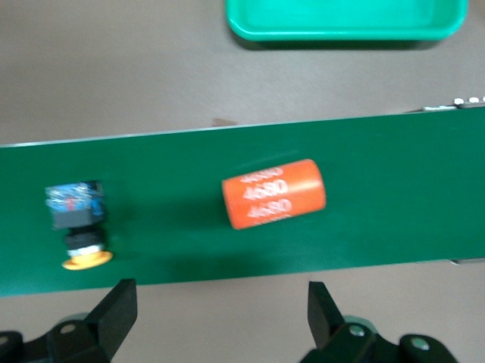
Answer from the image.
The length of the orange cylinder near (271, 194) is about 8.4 cm.
To grasp the orange cylinder near (271, 194), the gripper must open about 4.4 cm.
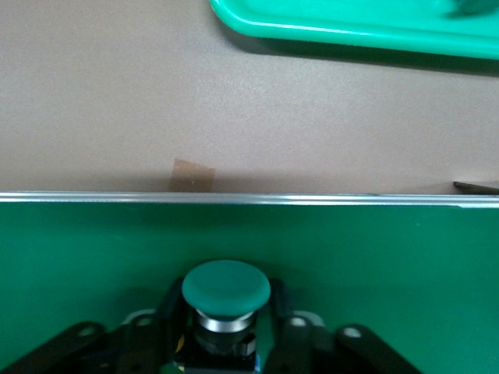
To grasp the green-capped button near (222, 287), the gripper must open about 3.8 cm.
